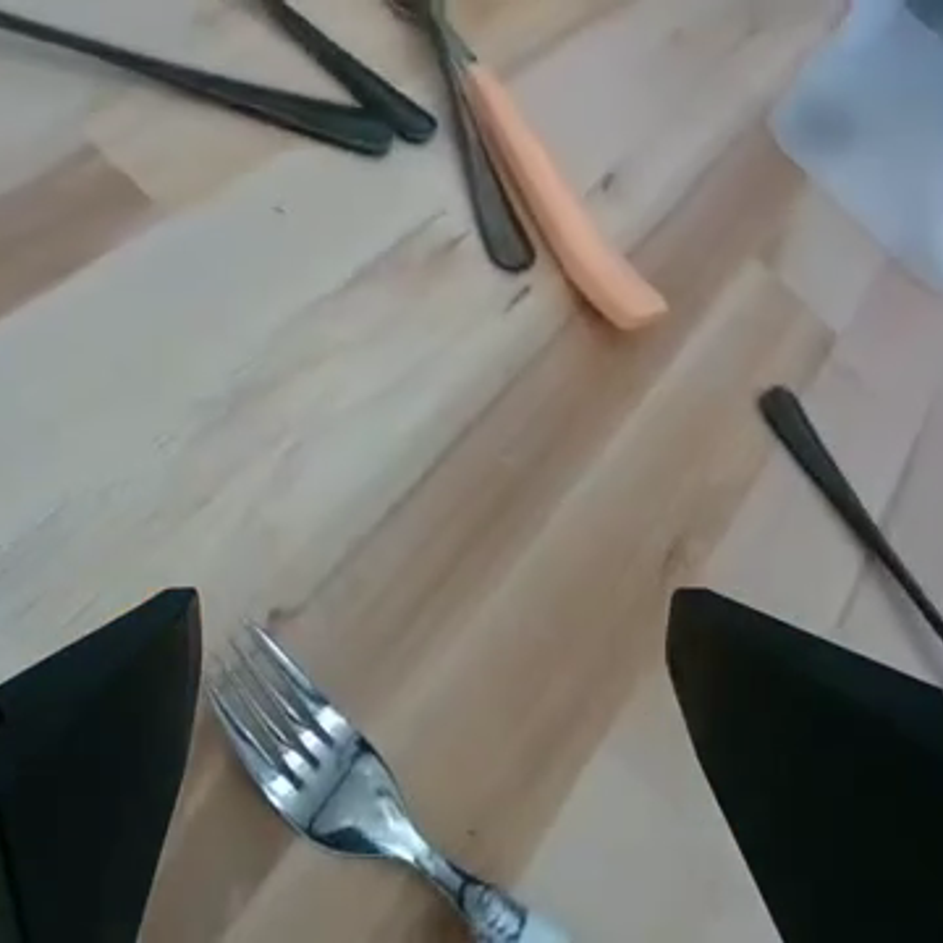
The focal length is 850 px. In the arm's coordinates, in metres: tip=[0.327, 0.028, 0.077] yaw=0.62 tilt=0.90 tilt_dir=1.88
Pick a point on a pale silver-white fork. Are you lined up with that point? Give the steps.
Pale silver-white fork: at (328, 781)
Where the gripper would land if lowered vertically: (269, 743)
Offset right in the picture ≈ 0.013 m
Offset up in the picture ≈ -0.007 m
Picture right, in the arm's axes = (cos(yaw), sin(yaw)) = (cos(0.62), sin(0.62)) = (0.814, 0.581)
Picture up, in the arm's axes = (-sin(yaw), cos(yaw)) = (-0.581, 0.814)
Move = offset right * picture right + offset up * picture up = 0.013 * (0.814, 0.581) + (-0.007) * (-0.581, 0.814) = (0.015, 0.002) m
New position = tip + move = (0.327, 0.028) + (0.015, 0.002) = (0.342, 0.030) m
Distance to move = sqrt(0.015^2 + 0.002^2) = 0.015 m
Lined up (within 0.02 m)? 0.015 < 0.02, so yes
